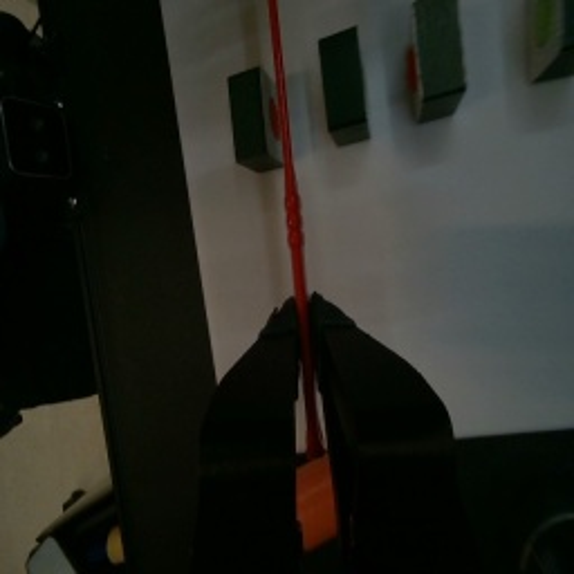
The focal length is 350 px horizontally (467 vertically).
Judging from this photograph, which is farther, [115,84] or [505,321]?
[115,84]

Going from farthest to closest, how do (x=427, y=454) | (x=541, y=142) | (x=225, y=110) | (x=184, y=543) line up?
1. (x=184, y=543)
2. (x=225, y=110)
3. (x=541, y=142)
4. (x=427, y=454)

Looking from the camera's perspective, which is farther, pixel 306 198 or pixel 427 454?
pixel 306 198

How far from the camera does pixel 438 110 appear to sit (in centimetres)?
17.7

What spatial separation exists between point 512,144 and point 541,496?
6.05 inches

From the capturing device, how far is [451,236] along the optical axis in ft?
0.673

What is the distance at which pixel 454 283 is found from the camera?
207mm

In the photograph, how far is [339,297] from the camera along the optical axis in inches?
8.87

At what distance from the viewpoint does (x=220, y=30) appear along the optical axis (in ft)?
0.759

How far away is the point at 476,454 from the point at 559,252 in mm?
99

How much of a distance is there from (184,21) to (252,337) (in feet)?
0.553

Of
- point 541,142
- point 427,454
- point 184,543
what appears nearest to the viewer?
point 427,454

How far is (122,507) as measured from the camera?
0.954 feet

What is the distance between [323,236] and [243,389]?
0.151 meters

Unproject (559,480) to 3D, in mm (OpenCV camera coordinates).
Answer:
(156, 84, 201)

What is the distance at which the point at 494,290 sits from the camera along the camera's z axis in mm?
202

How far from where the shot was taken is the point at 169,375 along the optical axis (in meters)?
0.267

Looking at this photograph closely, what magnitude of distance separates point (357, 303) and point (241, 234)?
3.37 inches

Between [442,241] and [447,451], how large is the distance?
0.153 m

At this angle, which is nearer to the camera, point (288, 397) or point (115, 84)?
point (288, 397)

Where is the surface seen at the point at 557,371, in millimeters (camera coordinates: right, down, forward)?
(152, 35, 197)

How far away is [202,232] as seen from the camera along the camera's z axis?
0.811 ft

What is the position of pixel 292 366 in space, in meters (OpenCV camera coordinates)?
(0.001, 0.016, 0.093)
